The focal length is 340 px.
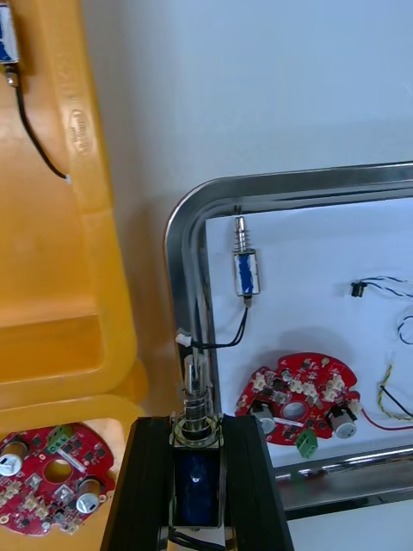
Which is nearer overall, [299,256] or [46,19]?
[46,19]

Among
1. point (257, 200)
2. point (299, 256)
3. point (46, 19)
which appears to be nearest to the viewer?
point (46, 19)

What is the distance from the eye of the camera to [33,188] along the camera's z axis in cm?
20.8

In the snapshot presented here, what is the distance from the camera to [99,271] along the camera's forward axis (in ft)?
0.525

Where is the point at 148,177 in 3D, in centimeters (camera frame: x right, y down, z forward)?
(-3.2, -5.7, 21.6)

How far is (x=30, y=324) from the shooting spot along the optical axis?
22.8 centimetres

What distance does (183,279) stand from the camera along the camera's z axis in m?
0.204

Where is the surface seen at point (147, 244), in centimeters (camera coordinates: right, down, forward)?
(-3.4, -1.5, 22.6)

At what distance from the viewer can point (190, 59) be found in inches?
7.99

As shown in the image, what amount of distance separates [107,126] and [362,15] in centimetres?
17.2

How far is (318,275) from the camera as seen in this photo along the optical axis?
24.2 cm

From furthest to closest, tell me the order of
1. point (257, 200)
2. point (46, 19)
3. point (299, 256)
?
point (299, 256), point (257, 200), point (46, 19)

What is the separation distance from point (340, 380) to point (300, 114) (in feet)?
0.617

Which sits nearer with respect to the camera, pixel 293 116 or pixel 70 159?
pixel 70 159

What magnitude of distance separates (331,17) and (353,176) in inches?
3.99

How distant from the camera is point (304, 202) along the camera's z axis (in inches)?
9.00

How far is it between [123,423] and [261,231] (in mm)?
146

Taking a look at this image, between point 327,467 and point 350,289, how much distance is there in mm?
153

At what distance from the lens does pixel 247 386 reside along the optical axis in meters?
0.248

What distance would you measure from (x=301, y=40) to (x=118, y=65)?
11.4cm

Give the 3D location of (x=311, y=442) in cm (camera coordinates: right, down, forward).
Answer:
(8.8, 13.6, 26.0)

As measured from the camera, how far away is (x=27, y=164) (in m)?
0.205
